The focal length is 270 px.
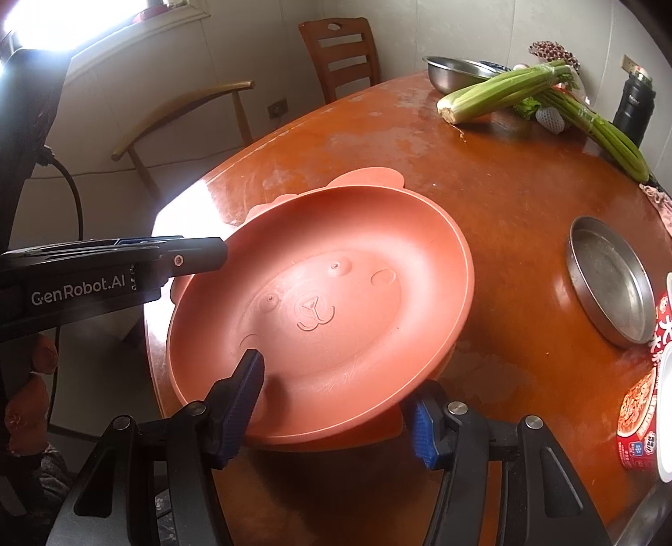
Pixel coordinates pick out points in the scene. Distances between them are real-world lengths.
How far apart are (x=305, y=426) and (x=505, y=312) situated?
14.7 cm

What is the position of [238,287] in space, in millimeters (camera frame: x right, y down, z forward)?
(-59, 8, 156)

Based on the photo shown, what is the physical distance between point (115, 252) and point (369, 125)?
32.8 centimetres

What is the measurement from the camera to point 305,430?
0.078 m

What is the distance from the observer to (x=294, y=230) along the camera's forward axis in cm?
15.9

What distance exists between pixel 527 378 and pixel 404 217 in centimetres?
12.6

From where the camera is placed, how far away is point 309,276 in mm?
147

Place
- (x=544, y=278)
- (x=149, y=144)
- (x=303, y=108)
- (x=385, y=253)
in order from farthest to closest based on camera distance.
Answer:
1. (x=303, y=108)
2. (x=149, y=144)
3. (x=544, y=278)
4. (x=385, y=253)

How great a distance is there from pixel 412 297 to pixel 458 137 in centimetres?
28.3

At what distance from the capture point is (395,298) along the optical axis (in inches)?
4.77

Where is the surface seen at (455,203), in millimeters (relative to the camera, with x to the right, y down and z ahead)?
(105, -62, 217)

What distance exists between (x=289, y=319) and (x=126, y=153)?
83.7 cm

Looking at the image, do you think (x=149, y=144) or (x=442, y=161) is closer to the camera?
(x=442, y=161)

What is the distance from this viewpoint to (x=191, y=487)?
1.55 inches

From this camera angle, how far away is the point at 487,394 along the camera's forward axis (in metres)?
0.127

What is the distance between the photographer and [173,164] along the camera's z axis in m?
0.742

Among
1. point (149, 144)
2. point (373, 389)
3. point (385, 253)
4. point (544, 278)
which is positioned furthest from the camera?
point (149, 144)

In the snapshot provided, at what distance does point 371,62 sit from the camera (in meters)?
0.946

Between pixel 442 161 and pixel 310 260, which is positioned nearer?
pixel 310 260

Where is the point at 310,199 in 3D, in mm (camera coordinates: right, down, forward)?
(-15, -44, 155)

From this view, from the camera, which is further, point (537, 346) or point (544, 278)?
point (544, 278)

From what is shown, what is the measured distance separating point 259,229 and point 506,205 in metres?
0.221

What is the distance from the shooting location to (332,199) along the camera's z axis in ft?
0.497
